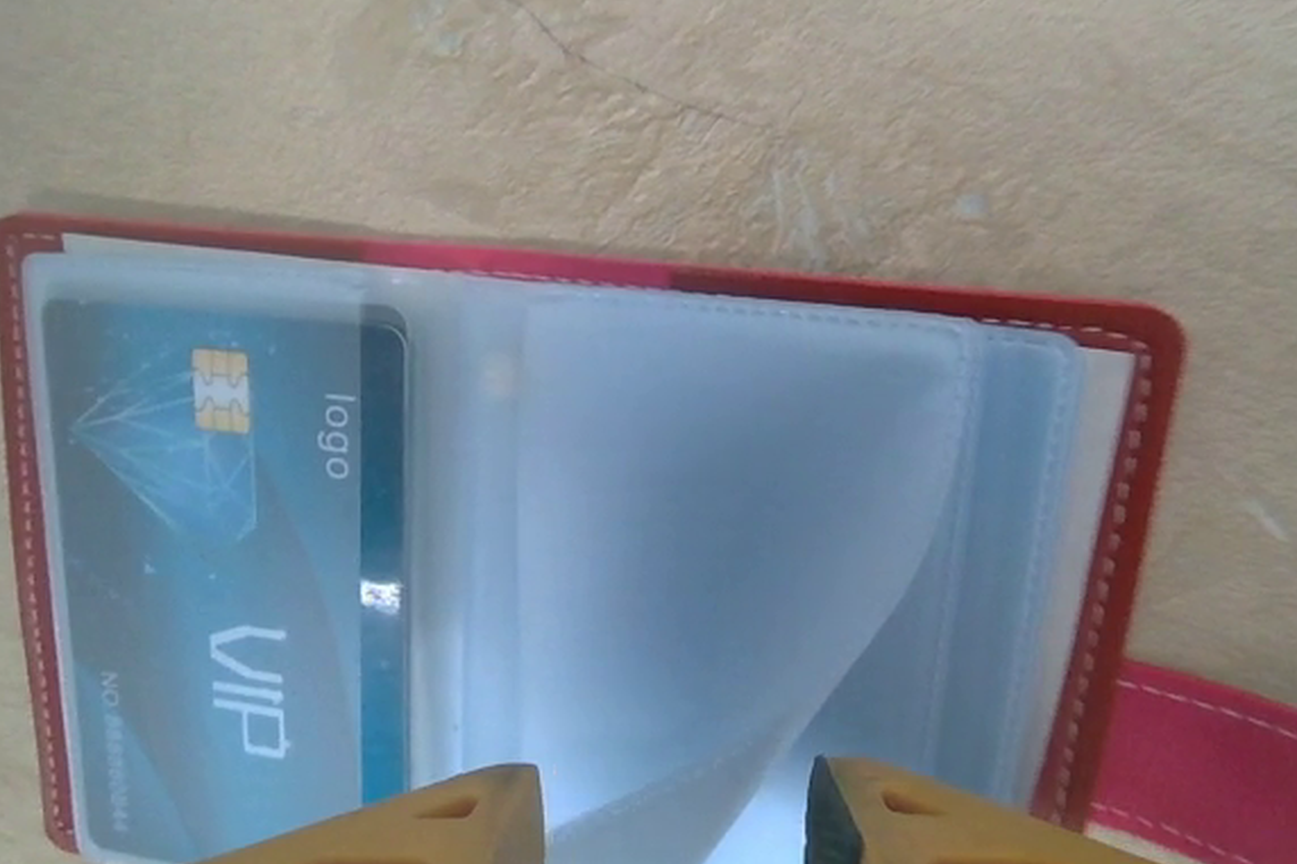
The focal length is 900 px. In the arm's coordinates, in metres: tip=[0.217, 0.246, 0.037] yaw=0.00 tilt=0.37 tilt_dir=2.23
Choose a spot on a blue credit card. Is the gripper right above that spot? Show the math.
Blue credit card: pixel (230, 445)
Where the gripper would land: (725, 708)
Offset right in the image ~ -0.068 m
Offset up in the image ~ 0.033 m
Image right, in the arm's axes = (cos(yaw), sin(yaw)) = (cos(0.00), sin(0.00)) = (1.000, 0.000)
Image up, in the arm's axes = (-sin(yaw), cos(yaw)) = (0.000, 1.000)
Move = offset right * image right + offset up * image up = -0.068 * (1.000, 0.000) + 0.033 * (0.000, 1.000) = (-0.068, 0.033) m
Goal = tip + move = (0.217, 0.246) + (-0.068, 0.033) = (0.149, 0.279) m
Length of the move = sqrt((-0.068)**2 + 0.033**2) = 0.076 m
Lined up (within 0.02 m)? 0.076 >= 0.02, so no
